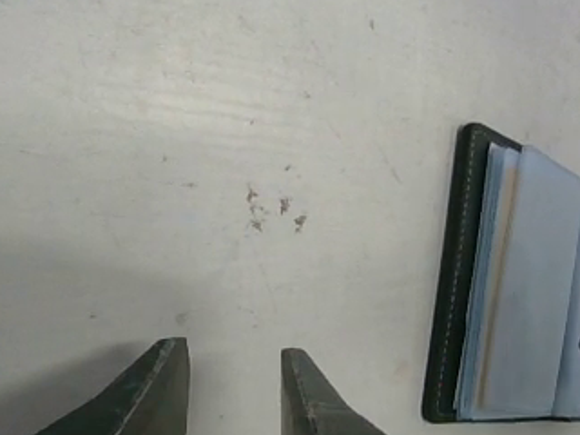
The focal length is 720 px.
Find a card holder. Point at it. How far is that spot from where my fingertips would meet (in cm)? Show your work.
Where the fingertips would meet: pixel (231, 360), depth ~ 14.9 cm
Card holder: pixel (473, 138), depth ~ 24.2 cm
Ahead = object depth - fingertip depth = 24.2 - 14.9 = 9.3 cm
Right of the fingertips ~ 7.9 cm
Down from the fingertips ~ -6.5 cm
Distance = sqrt(ahead**2 + right**2 + down**2) = sqrt(9.3**2 + 7.9**2 + (-6.5)**2) = 13.8 cm
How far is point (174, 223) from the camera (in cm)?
16.8
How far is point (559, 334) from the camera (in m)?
0.284
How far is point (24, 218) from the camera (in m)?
0.143
